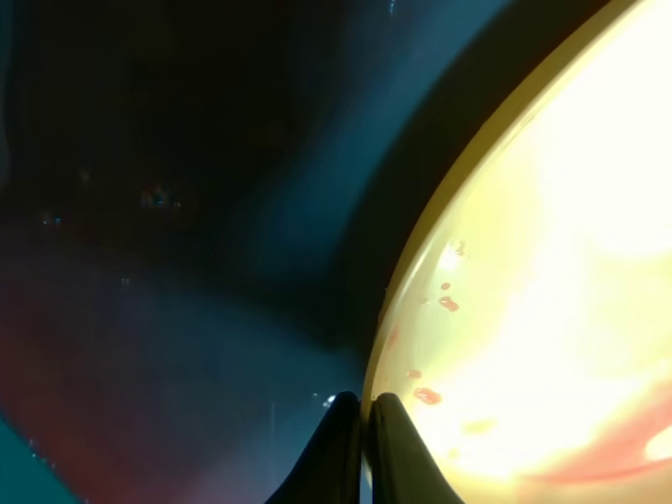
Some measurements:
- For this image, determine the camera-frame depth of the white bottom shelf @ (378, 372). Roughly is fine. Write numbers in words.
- No white bottom shelf in this image
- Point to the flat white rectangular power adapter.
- Not in the image
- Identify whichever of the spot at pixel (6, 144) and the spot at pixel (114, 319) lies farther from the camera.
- The spot at pixel (114, 319)
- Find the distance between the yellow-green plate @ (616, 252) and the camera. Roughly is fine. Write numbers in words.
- Nine centimetres
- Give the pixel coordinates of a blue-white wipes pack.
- No blue-white wipes pack visible
